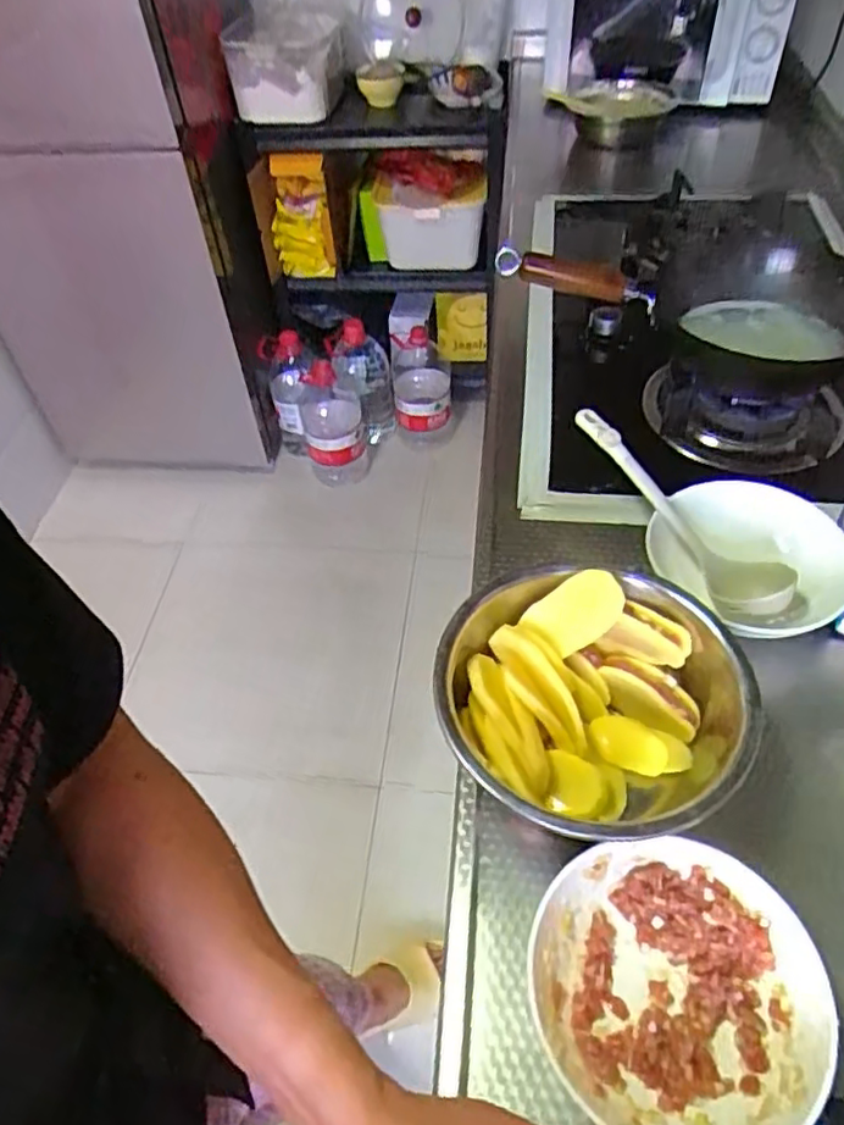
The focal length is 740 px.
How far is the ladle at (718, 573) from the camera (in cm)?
71.4
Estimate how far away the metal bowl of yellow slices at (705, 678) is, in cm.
58.2
